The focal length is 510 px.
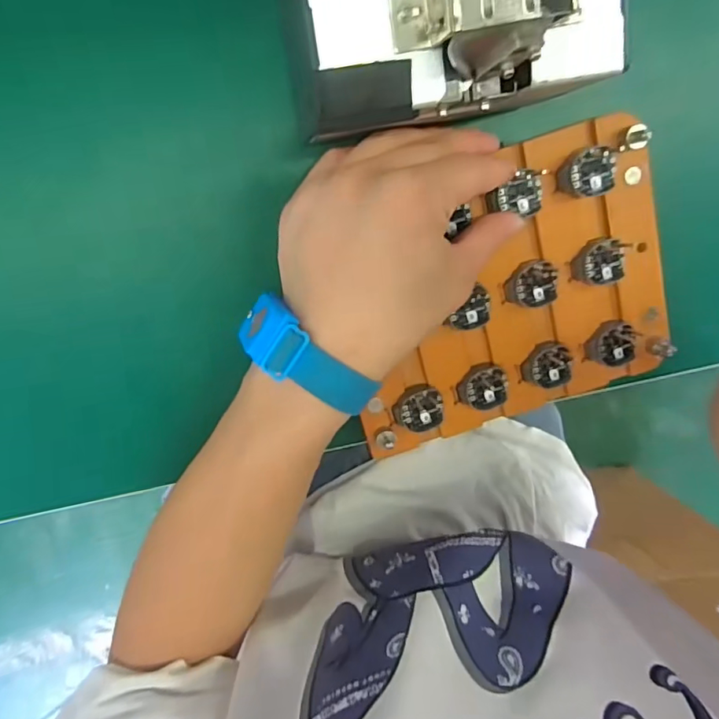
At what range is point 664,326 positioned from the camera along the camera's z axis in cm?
31.9

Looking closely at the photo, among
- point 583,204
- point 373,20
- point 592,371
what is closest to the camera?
point 373,20

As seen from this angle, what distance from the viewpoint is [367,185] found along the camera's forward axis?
20.7cm

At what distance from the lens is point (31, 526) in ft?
3.374

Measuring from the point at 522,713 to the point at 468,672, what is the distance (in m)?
0.026

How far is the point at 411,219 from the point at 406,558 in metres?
0.196

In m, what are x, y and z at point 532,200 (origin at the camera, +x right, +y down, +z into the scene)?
(0.091, -0.085, 0.283)

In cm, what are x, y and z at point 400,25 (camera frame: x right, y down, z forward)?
(1.4, -12.3, 18.8)

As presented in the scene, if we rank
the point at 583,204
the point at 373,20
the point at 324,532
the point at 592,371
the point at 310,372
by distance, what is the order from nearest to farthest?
the point at 373,20, the point at 310,372, the point at 583,204, the point at 592,371, the point at 324,532

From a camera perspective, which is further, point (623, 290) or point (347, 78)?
point (623, 290)

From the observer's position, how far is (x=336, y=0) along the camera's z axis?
183mm

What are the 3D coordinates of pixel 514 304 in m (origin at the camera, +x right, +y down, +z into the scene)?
(0.087, -0.031, 0.300)

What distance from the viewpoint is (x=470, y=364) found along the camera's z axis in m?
0.307

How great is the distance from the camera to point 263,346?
0.227m

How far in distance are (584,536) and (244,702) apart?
322mm

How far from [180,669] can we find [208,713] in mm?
31

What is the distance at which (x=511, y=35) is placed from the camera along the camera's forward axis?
193mm

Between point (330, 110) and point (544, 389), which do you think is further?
point (544, 389)

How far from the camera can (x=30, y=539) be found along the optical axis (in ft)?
3.378

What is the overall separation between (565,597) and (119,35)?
73.5 centimetres

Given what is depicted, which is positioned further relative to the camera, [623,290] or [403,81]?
[623,290]

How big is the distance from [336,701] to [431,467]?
0.619ft

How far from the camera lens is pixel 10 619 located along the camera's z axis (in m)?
1.093
